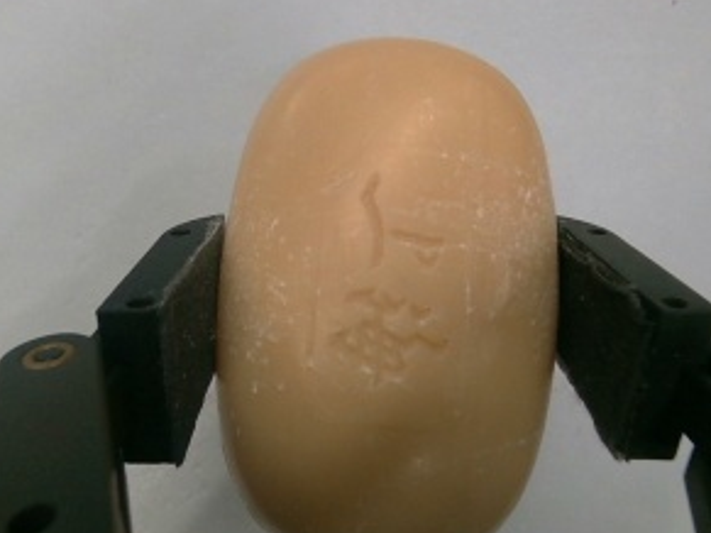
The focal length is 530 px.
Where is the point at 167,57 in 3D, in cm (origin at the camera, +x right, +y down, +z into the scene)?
(-5.7, -6.4, 16.1)

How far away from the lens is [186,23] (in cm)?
16.3

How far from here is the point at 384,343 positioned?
0.245ft

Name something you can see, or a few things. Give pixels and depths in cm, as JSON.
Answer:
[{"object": "soap bar", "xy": [389, 297], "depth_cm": 7.6}]

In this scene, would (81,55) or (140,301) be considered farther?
(81,55)

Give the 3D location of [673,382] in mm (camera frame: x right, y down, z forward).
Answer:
(44, 16, 73)

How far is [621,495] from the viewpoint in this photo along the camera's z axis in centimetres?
14.0

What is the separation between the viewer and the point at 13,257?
0.147m

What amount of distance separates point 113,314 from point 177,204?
8.8cm

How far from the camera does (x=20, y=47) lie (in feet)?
0.524

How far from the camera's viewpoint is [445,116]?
82 mm

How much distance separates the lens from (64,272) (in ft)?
0.482

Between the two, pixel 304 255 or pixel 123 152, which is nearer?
pixel 304 255

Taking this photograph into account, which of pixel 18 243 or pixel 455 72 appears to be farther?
pixel 18 243

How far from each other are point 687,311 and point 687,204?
0.346 ft

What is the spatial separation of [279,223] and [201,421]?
81 mm

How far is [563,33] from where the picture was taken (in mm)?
167

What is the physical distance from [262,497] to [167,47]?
0.137m
